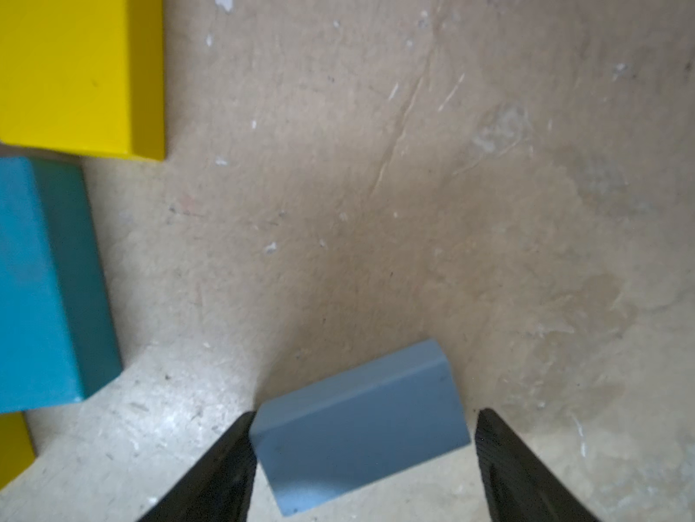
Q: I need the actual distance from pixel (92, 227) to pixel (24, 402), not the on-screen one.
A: 0.045 metres.
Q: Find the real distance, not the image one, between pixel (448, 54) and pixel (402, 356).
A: 0.087 metres.
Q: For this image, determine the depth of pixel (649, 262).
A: 0.095 metres.
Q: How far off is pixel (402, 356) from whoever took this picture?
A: 0.092 metres.
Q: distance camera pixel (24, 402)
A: 0.082 metres.
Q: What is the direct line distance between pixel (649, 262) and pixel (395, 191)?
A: 0.093 metres.
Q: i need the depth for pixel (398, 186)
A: 0.090 metres.
